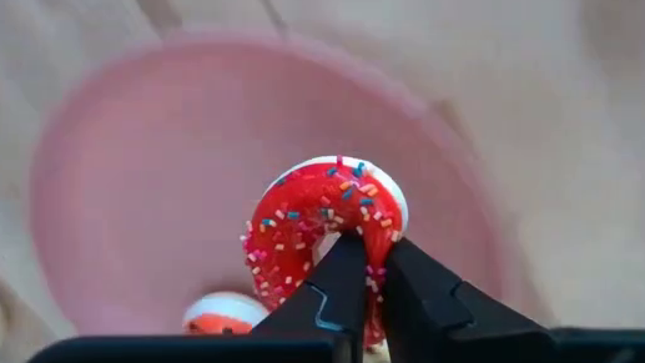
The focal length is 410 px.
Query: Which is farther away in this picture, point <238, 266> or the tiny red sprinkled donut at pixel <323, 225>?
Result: point <238, 266>
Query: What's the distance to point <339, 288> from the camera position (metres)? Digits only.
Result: 0.071
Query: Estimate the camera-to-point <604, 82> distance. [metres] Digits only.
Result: 0.132
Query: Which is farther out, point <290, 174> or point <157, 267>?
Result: point <157, 267>
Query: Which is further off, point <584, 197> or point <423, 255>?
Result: point <584, 197>
